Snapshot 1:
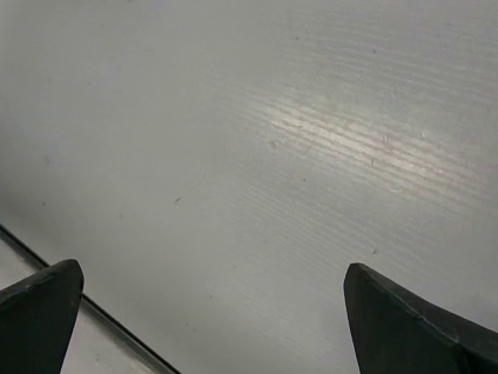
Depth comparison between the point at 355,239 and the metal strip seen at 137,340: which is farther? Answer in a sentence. That's the metal strip seen at 137,340.
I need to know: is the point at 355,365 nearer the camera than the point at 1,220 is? yes
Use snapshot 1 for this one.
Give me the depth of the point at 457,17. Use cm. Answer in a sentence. I'd estimate 24.4 cm.
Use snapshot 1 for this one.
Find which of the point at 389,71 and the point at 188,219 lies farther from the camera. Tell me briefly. Farther: the point at 188,219
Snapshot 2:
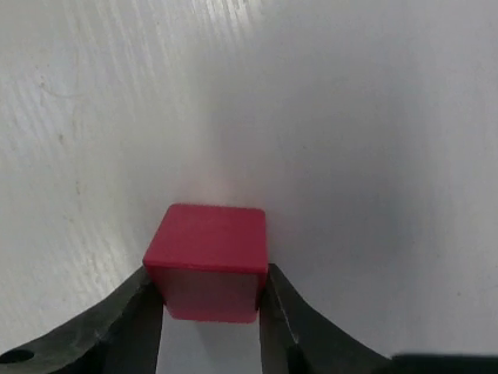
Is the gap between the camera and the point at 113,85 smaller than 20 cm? yes
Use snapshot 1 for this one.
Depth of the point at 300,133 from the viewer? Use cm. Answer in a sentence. It's 28.4 cm away.
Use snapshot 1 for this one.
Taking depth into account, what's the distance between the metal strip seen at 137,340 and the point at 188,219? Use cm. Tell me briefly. About 10.3 cm apart.
